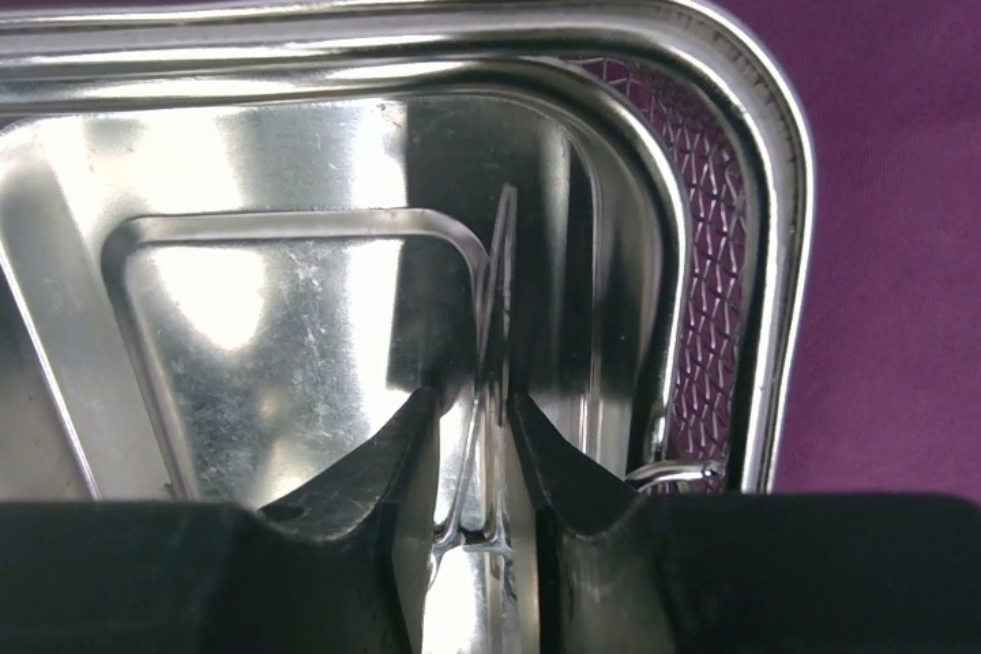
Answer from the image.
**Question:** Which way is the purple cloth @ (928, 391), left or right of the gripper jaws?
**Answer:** The answer is right.

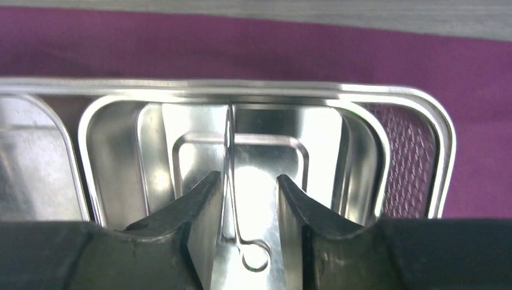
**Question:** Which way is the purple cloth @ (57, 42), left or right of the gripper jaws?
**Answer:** The answer is left.

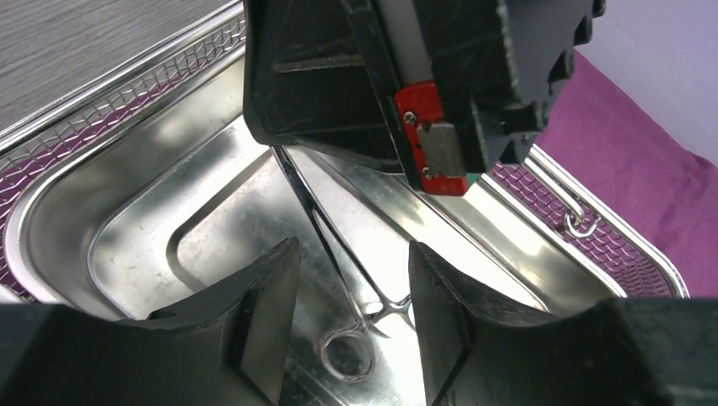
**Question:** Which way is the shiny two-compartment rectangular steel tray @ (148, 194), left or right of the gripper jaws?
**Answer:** The answer is left.

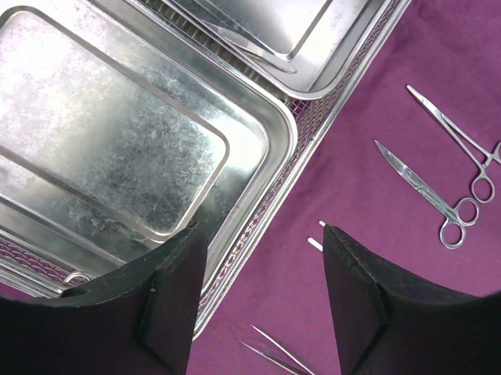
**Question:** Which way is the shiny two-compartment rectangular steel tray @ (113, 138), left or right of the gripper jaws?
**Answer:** The answer is left.

